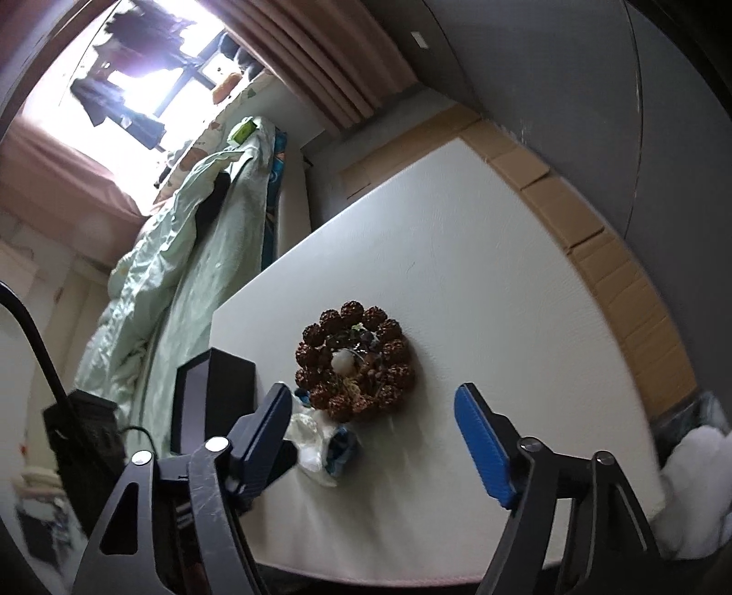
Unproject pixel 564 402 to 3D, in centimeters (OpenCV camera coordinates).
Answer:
(10.8, 4.8, 12.4)

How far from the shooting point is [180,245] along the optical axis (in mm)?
634

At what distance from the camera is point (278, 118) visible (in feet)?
4.144

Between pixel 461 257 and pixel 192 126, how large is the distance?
99.96 inches

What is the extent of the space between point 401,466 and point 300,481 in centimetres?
9.7

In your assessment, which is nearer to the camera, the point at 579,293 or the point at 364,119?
the point at 579,293

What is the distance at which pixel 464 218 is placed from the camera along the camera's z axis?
0.209m

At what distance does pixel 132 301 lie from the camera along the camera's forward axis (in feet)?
2.189

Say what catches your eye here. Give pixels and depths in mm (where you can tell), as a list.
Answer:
- bracelet (355, 366)
- smooth white table (481, 284): 182 mm

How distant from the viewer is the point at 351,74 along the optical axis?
1032mm

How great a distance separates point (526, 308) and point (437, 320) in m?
0.063

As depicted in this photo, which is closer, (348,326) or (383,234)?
(348,326)

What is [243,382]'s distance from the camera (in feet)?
0.896

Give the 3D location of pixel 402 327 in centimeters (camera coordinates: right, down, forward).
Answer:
(2.4, 0.9, 20.8)

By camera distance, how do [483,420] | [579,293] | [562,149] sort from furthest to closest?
[562,149] > [579,293] > [483,420]

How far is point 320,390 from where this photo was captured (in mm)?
189

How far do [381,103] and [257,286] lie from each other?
4.645 ft

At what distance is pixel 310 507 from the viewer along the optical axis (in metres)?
0.187
